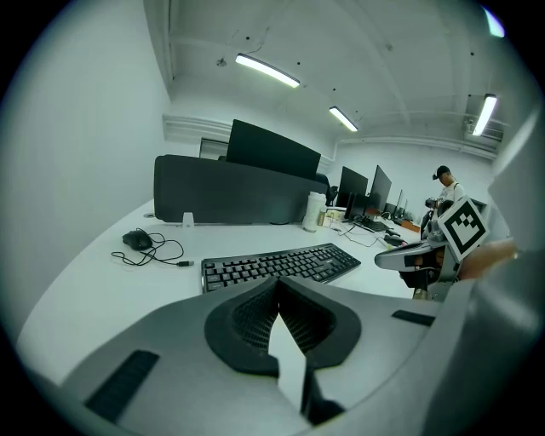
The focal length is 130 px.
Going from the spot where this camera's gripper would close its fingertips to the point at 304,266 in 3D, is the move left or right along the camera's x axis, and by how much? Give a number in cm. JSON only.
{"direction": "right", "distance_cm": 6.6}

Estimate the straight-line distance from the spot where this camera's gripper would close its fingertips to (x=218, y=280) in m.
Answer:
0.167

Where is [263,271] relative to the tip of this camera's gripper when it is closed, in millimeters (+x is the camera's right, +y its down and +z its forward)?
(-32, 69, 154)

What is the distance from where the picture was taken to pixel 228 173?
45.3 centimetres

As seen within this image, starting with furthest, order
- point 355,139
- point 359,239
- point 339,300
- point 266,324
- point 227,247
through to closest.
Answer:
point 355,139 → point 359,239 → point 227,247 → point 266,324 → point 339,300

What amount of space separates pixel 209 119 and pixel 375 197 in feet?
11.074

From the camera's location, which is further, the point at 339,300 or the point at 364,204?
the point at 364,204

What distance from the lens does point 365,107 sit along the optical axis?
2.459 meters

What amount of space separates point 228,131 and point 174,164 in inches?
123.65

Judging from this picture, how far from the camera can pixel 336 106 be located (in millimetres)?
2325

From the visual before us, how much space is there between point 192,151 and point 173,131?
689 mm

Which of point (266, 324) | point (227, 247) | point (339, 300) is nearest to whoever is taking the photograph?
point (339, 300)

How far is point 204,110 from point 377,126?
504.1 cm

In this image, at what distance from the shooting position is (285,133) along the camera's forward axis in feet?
11.007

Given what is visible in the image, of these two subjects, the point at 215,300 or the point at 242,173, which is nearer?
the point at 215,300

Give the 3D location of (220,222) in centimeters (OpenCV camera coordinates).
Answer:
(-22.4, 3.3, 50.3)

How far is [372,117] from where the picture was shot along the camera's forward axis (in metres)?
2.704

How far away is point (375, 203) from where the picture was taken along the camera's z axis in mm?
882

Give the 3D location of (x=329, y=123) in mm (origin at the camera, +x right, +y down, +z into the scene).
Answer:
(1778, -3011, 3518)

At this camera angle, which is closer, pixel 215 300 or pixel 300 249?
pixel 215 300

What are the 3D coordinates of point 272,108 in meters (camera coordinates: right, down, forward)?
(-0.053, -2.912, 2.941)

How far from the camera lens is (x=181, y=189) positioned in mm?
391

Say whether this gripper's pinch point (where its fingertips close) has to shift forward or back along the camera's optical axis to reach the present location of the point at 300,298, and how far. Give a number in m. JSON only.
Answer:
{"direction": "back", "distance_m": 0.033}

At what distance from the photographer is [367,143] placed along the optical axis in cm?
345.7

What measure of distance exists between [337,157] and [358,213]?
13.916 ft

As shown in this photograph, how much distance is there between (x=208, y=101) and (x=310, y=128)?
306.0 centimetres

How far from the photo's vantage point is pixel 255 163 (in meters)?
0.628
